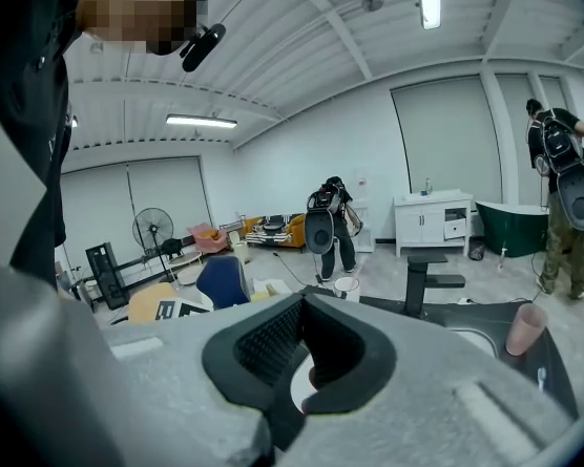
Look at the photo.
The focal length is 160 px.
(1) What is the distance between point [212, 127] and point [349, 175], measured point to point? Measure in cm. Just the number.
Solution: 303.7
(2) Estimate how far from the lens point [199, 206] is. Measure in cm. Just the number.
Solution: 364.4
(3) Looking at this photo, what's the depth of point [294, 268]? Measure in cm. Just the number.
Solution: 242.4
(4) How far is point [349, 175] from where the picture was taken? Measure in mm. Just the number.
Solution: 2488
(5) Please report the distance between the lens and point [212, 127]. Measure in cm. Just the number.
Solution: 280.7
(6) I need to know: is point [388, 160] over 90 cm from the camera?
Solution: Yes.
